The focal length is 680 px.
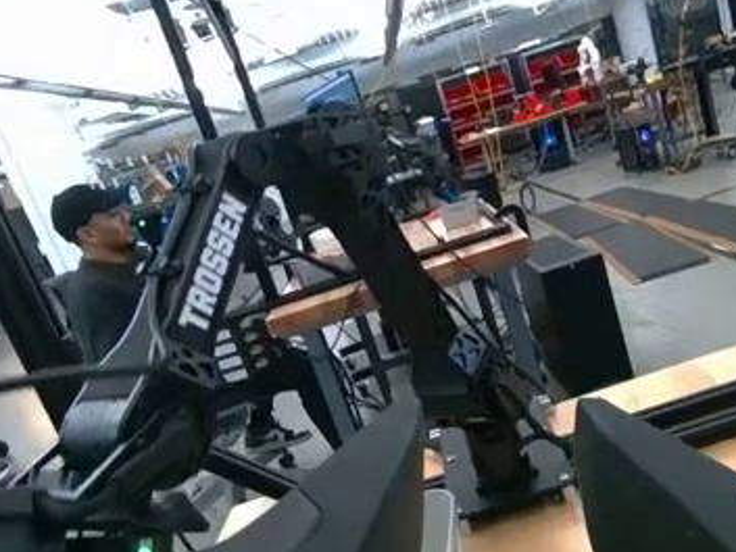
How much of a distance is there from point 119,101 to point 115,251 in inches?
112.86

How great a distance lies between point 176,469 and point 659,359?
8.834 ft

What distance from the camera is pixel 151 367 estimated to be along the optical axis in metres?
0.38

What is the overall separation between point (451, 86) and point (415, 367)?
16.393 ft

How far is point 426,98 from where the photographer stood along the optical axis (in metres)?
5.34

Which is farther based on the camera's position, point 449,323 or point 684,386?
point 684,386

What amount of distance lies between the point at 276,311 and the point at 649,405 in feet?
4.61

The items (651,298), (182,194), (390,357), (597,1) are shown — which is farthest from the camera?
(597,1)

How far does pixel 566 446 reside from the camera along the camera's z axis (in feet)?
2.17

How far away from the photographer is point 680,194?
5102mm

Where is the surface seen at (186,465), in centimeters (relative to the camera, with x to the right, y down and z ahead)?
(-9.6, 10.3, 37.2)

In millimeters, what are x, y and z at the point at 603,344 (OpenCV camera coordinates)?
(904, 262, 2483)

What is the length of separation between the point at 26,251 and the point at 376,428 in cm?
61.8

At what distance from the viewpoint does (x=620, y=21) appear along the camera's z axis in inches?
212.70

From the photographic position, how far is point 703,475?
0.235 ft

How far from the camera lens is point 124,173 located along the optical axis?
16.122ft

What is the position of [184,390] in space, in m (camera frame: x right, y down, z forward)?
(-0.100, 0.064, 0.386)

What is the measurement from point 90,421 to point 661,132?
6112mm

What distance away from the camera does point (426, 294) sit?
1.909 feet

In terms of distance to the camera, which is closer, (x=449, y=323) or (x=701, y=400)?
(x=449, y=323)

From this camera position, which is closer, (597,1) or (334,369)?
(334,369)

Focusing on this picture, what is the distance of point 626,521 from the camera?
8.0 centimetres

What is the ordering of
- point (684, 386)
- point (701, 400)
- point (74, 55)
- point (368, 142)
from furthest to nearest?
1. point (74, 55)
2. point (684, 386)
3. point (701, 400)
4. point (368, 142)
